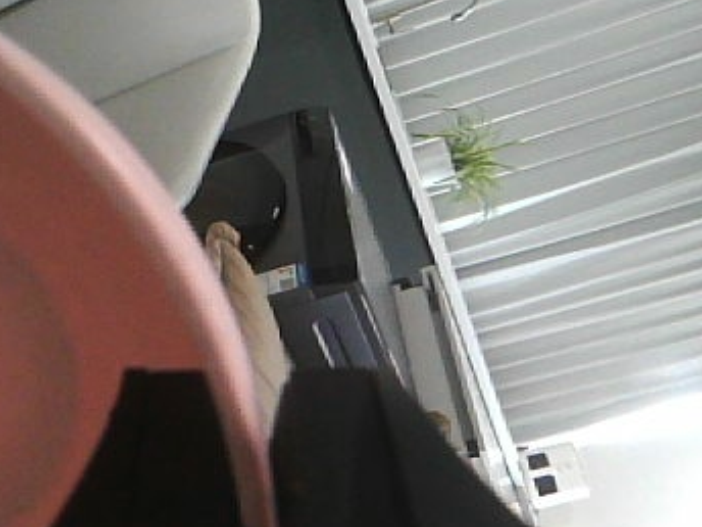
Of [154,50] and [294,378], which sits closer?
[294,378]

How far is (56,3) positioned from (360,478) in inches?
39.49

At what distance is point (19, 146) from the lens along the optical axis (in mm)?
140

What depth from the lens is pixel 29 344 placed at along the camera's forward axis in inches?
6.51

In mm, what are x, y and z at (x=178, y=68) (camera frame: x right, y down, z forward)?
(-186, -211, 1067)

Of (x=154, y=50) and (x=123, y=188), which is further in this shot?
(x=154, y=50)

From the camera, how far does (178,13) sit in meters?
1.049

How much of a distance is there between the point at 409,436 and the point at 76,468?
0.080m

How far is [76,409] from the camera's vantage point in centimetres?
16.6

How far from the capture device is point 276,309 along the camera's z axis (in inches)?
73.06

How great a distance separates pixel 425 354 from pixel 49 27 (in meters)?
1.677

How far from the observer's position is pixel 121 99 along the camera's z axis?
1054 millimetres

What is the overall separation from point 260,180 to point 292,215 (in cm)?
13.4

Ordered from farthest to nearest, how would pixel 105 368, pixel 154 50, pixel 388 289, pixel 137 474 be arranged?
pixel 388 289, pixel 154 50, pixel 105 368, pixel 137 474

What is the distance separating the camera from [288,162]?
2158 millimetres

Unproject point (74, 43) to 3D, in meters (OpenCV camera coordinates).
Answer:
(-0.292, -0.232, 1.028)

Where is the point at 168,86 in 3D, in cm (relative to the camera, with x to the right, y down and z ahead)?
(-19.6, -19.0, 106.1)

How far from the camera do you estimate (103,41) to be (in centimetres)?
103.4

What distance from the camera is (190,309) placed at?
4.25 inches

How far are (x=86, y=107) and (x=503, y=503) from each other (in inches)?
2.35

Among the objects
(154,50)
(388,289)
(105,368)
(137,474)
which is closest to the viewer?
(137,474)
